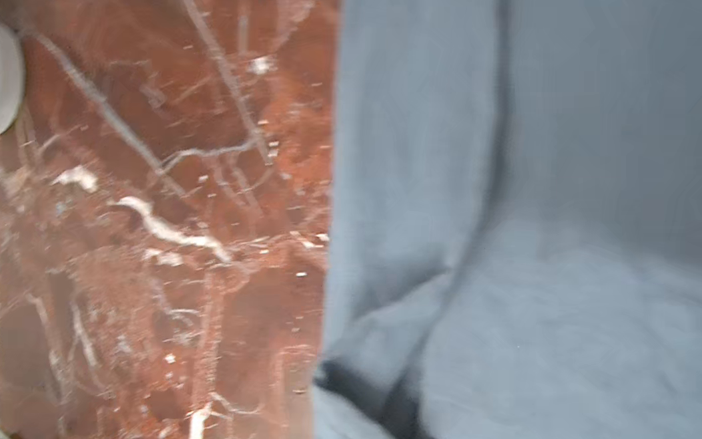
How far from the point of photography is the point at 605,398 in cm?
18.4

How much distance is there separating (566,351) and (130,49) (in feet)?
1.144

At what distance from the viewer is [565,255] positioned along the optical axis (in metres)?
0.198

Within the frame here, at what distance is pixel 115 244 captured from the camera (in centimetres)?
35.7

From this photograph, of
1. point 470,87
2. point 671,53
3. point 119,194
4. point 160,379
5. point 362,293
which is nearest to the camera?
point 671,53

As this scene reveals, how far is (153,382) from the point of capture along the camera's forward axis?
32.8 cm

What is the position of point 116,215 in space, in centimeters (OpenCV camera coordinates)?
(-17.3, 0.0, 35.8)

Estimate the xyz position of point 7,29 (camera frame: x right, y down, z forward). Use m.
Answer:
(-0.289, -0.147, 0.436)

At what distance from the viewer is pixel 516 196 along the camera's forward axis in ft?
0.696

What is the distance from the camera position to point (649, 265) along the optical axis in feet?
0.596

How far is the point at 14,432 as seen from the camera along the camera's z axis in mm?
414

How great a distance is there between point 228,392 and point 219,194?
121mm

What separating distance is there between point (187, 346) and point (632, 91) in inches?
11.63

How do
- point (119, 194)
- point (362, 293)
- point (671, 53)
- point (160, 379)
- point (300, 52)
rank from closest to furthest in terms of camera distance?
point (671, 53) → point (362, 293) → point (300, 52) → point (160, 379) → point (119, 194)

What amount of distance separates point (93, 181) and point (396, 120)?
255 mm

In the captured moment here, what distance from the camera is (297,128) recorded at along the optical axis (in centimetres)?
28.0

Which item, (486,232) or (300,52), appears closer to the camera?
(486,232)

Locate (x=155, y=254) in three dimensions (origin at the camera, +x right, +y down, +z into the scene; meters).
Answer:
(-0.138, 0.026, 0.335)

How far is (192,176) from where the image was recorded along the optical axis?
32.1 centimetres

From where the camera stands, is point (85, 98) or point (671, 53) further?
point (85, 98)

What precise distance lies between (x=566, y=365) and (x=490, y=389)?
3.8 centimetres

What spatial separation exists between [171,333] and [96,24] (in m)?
0.228
